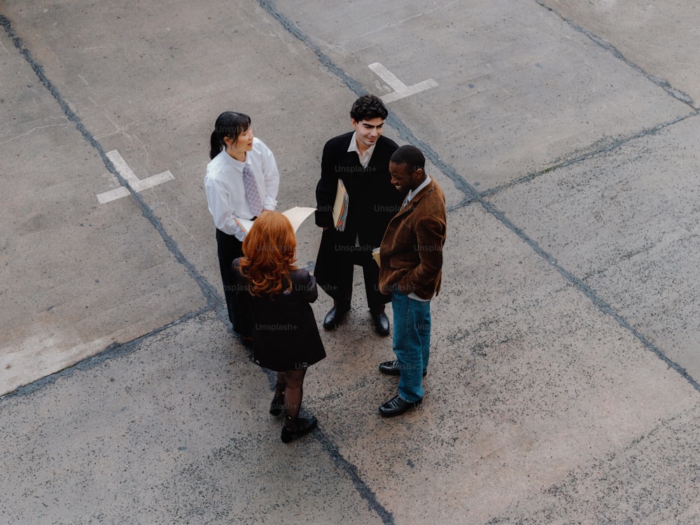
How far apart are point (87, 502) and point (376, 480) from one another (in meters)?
1.73

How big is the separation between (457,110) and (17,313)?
177 inches

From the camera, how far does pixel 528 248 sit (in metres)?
6.23

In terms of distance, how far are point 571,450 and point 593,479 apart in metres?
0.22

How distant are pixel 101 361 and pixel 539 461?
304 cm

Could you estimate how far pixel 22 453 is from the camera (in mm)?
4770

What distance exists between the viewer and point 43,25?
8633 millimetres

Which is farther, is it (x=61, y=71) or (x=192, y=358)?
(x=61, y=71)

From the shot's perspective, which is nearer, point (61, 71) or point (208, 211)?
point (208, 211)

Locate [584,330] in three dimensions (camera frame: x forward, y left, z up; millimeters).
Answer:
(5578, -1723, -502)

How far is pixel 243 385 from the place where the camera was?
519cm

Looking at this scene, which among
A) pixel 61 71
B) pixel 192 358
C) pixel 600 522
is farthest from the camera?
pixel 61 71

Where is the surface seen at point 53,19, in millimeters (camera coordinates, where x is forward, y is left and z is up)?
(8734, 3415, 2802)

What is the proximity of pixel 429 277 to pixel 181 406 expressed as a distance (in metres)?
1.94

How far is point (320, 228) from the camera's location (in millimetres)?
6484

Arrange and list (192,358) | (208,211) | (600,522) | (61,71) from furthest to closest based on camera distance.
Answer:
(61,71)
(208,211)
(192,358)
(600,522)

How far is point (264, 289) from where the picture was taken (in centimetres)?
410

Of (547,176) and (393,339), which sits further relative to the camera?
(547,176)

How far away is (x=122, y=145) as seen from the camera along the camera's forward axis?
23.4 feet

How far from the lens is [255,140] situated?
4.98m

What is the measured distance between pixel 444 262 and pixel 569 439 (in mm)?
1860

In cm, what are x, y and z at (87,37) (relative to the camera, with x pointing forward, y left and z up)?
(846, 293, 251)

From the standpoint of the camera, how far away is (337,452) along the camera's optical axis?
480cm
